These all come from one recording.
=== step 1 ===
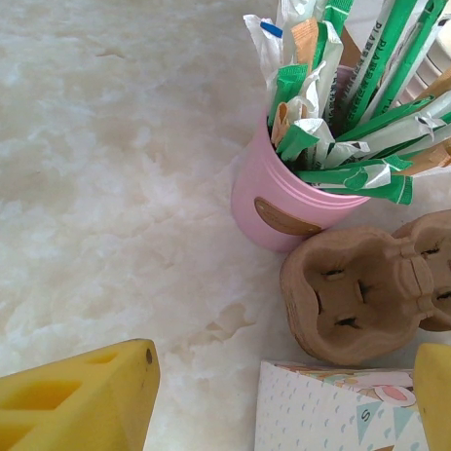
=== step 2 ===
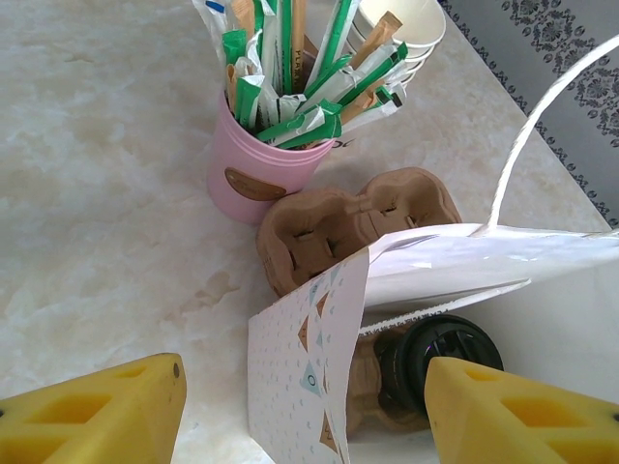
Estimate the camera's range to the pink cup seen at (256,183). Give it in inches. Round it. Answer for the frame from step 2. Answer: around 13 inches
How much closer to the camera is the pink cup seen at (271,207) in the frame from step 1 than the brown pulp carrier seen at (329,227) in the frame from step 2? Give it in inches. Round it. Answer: 4 inches
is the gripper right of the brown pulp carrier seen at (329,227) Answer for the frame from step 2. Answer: no
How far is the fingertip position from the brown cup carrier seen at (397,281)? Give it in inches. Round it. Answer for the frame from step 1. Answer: around 10 inches
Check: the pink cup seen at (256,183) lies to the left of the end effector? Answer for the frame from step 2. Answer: yes
